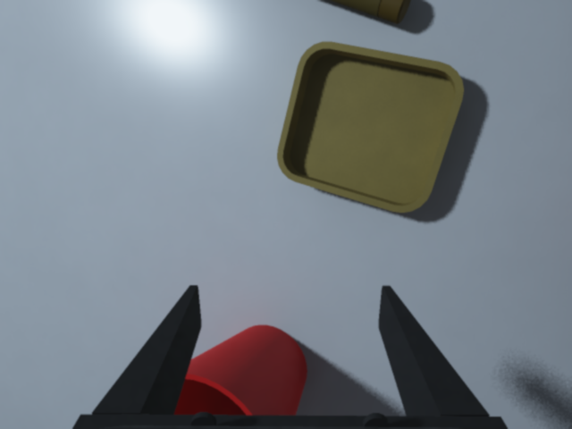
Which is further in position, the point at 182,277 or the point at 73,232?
the point at 73,232

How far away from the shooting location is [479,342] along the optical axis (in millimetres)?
249

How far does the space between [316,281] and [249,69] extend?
0.15m

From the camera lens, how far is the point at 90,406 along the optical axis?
37.7cm

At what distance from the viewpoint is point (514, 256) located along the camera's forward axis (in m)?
0.24

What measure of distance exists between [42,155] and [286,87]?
0.23 m

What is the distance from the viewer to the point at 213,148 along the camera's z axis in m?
0.30

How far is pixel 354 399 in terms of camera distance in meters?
0.28

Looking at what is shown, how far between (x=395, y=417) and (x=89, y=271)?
1.099 feet

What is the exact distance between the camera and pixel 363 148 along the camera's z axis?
0.837 feet

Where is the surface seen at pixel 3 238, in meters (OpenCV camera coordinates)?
(-0.275, 0.023, 0.388)

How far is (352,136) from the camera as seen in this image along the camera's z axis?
25.6 cm

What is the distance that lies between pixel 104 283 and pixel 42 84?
0.591 ft

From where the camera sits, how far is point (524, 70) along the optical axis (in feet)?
0.73

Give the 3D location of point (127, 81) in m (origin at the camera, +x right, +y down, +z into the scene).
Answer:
(-0.125, -0.104, 0.314)

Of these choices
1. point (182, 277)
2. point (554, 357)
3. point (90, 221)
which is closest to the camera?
point (554, 357)

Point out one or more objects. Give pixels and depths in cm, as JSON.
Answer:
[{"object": "tray", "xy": [369, 124], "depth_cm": 25.2}, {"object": "cup", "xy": [247, 375], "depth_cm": 22.1}]

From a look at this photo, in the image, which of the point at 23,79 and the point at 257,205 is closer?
the point at 257,205
